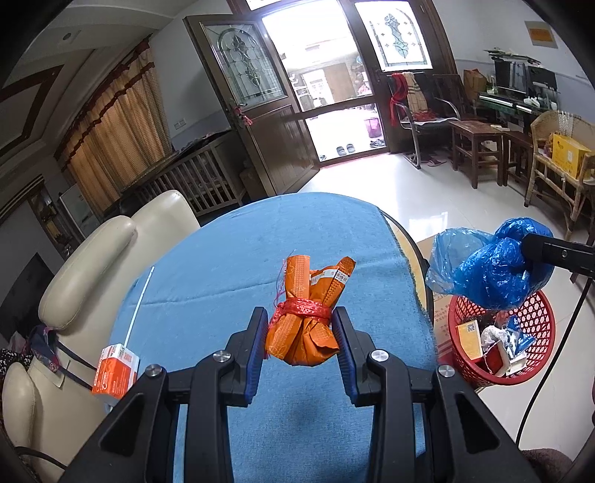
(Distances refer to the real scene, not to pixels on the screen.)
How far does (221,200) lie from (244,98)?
3.420 feet

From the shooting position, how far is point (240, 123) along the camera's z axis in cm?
156.5

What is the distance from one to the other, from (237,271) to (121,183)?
140.67 inches

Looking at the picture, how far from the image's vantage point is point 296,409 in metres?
0.250

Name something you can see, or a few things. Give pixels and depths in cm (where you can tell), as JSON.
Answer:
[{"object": "cream leather chair", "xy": [112, 253], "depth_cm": 59.1}, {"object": "blue-clothed table", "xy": [223, 268], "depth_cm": 55.8}, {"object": "orange carton", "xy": [116, 372]}, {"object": "blue bag", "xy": [495, 268]}, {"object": "red mesh basket", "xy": [536, 327]}]

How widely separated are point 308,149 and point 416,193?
136.3 cm

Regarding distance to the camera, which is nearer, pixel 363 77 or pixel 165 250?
pixel 165 250

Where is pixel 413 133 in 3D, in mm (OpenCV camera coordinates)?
(1039, -1081, 1641)

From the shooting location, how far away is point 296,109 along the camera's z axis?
6.909 feet

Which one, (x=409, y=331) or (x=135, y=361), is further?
(x=135, y=361)

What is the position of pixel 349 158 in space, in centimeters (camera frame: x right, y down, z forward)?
(65.0, -120.3, 263.5)

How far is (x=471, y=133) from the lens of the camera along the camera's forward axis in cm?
112.1

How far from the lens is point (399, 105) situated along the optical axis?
1660mm

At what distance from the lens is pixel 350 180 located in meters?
2.153

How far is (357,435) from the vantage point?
198mm

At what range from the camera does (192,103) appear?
2046 millimetres

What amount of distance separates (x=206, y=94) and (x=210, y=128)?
1.466 feet

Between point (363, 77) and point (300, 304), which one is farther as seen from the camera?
point (363, 77)
